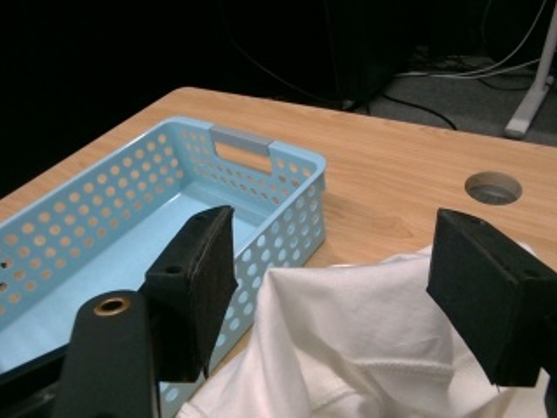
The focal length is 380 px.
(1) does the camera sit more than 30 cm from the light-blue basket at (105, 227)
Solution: yes
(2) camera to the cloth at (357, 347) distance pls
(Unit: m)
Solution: About 0.15 m from the camera.
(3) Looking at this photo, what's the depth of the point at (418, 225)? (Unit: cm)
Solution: Close to 34 cm.
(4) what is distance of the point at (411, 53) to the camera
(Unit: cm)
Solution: That's 187 cm.
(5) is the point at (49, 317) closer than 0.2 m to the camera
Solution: no
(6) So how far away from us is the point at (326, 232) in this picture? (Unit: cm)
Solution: I'd estimate 35 cm.
